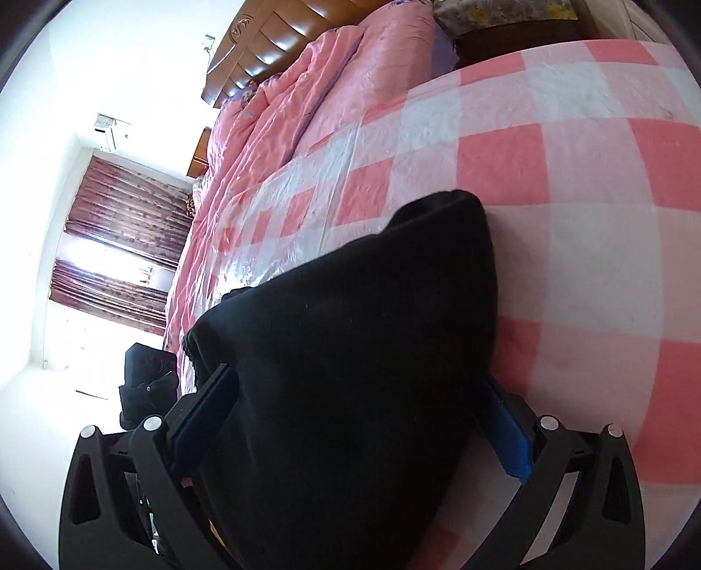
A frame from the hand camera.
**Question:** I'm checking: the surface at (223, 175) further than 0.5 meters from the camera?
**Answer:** Yes.

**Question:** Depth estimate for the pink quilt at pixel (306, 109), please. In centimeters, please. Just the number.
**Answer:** 67

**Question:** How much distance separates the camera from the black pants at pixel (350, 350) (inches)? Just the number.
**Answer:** 5

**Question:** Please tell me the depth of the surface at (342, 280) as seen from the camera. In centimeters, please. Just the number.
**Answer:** 13

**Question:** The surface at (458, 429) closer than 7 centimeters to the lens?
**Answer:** No.

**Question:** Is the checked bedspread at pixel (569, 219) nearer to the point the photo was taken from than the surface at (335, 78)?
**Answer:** Yes.

